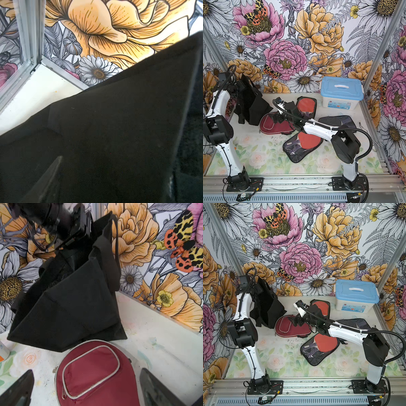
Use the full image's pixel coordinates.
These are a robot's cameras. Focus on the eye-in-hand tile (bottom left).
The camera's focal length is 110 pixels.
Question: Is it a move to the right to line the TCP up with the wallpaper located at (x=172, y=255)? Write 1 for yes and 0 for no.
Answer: 1

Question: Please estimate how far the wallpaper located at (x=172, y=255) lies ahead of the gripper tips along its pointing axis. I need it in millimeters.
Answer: 345 mm.

